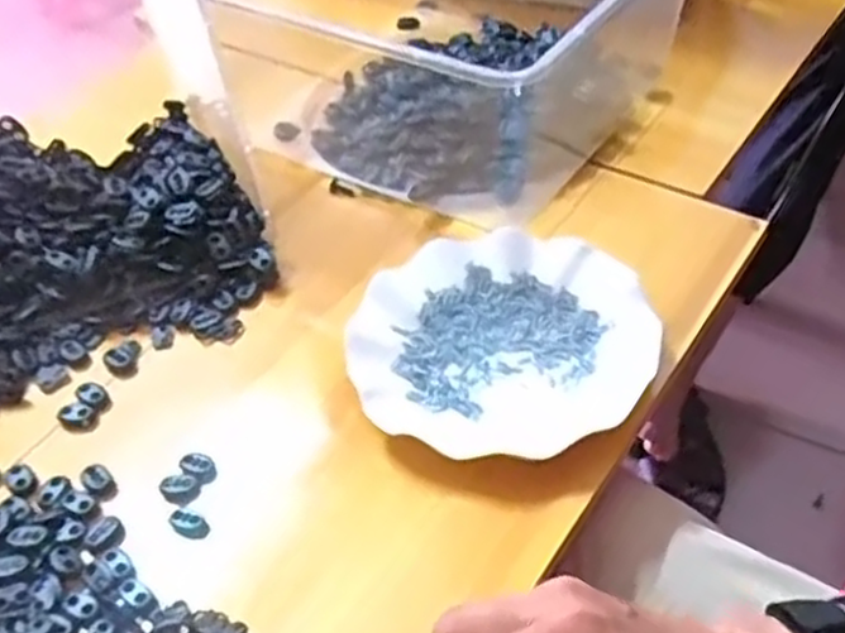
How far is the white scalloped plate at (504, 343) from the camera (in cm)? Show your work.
Edges: (344, 343), (661, 343)
True size ≈ 19.4 cm
Apparent size = 661 - 344 = 317 px
Focal length ≈ 890 px
Depth = focal length · true size / apparent size = 890 · 19.4 / 317 = 54.5 cm
